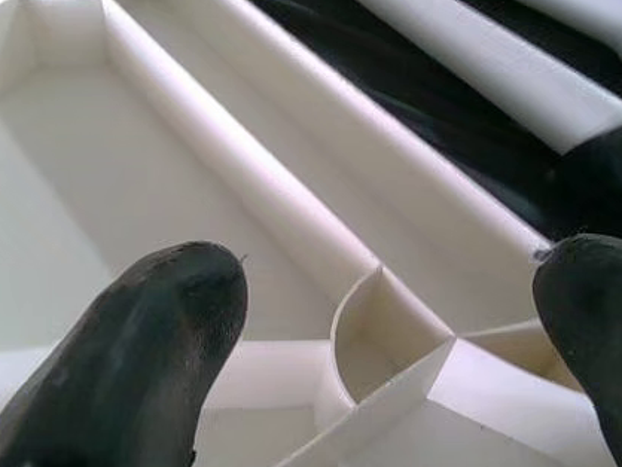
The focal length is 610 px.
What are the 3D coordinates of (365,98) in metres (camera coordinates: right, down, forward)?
(0.021, -0.051, 0.228)

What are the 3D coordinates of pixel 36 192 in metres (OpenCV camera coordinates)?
(-0.094, -0.014, 0.213)

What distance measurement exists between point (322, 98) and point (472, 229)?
8.3 centimetres

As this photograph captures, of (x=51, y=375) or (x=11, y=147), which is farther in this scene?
(x=11, y=147)

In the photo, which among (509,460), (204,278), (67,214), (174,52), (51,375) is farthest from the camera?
(174,52)

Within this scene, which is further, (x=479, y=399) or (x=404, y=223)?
(x=404, y=223)

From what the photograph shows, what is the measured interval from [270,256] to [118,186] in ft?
0.201

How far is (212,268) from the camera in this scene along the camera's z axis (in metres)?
0.090

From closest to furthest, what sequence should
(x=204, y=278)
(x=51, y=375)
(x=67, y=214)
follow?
(x=51, y=375) < (x=204, y=278) < (x=67, y=214)

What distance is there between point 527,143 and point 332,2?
0.464 ft

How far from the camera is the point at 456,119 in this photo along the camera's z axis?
0.924 ft

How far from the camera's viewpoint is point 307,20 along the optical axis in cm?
32.3

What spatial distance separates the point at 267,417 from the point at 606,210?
16.8 cm

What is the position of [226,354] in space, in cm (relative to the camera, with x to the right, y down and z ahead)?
(-1.4, 2.0, 9.8)

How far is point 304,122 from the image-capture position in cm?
25.3

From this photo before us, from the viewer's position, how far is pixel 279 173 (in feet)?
0.673

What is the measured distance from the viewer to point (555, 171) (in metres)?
0.259

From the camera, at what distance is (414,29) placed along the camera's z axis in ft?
1.021

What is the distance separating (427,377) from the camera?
16.4 cm

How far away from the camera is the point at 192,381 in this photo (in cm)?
8.1

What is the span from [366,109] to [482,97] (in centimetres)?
9.7

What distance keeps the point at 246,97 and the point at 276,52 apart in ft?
0.081
